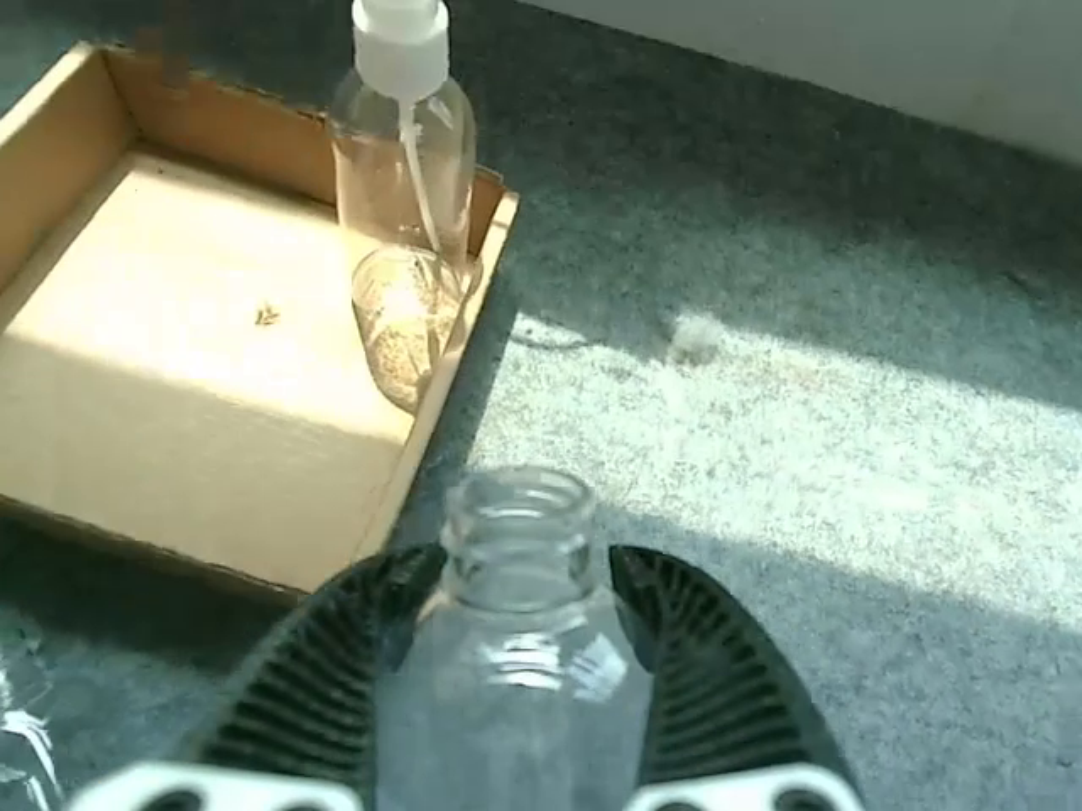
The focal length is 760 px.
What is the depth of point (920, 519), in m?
0.286
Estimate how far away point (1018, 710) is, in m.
0.260
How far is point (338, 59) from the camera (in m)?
0.328
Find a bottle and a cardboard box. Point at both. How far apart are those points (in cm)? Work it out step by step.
Bottle: at (403, 139), depth ≈ 20.3 cm
Cardboard box: at (193, 429), depth ≈ 24.3 cm
Gap across the image ≈ 10.8 cm
Depth gap = 24.3 - 20.3 = 4.0 cm
Distance = sqrt(gap across the image^2 + depth gap^2) = sqrt(10.8^2 + 4.0^2) = 11.5 cm
